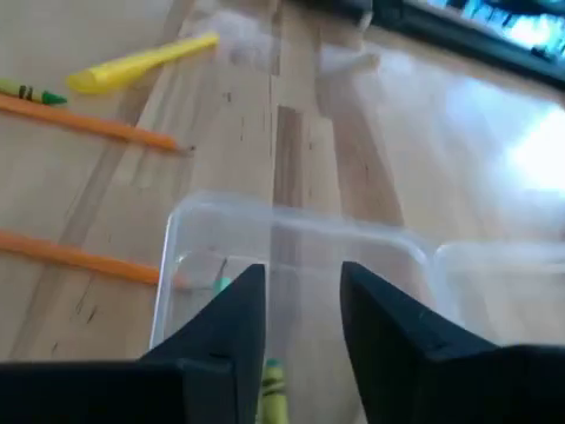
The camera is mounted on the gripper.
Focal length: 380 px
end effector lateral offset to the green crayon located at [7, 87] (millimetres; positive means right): -155
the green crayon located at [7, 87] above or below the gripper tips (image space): above
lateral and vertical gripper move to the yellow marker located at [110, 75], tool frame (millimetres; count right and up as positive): [-109, 52]
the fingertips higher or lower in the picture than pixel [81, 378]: higher
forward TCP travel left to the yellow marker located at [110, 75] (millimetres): 159
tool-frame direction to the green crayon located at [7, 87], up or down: up
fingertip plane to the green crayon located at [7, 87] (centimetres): 12.7
